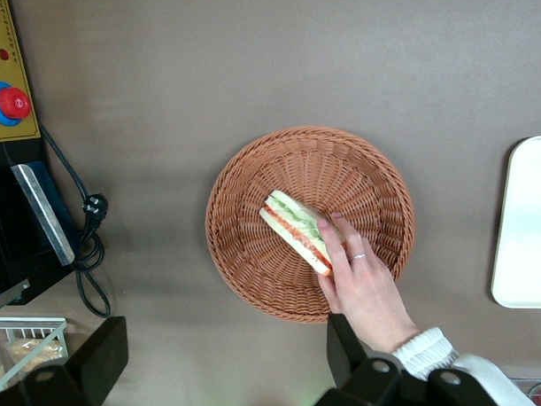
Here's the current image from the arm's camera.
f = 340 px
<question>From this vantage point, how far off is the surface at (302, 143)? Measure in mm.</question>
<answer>Roughly 474mm</answer>
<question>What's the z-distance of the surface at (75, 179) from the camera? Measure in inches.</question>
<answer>Roughly 21.8in</answer>
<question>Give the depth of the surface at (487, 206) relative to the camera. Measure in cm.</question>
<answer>Roughly 50.5cm</answer>
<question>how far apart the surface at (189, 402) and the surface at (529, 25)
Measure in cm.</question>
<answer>Roughly 81.6cm</answer>
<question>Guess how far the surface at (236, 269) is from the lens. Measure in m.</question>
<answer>Roughly 0.529m</answer>
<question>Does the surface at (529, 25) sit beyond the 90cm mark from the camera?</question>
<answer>No</answer>
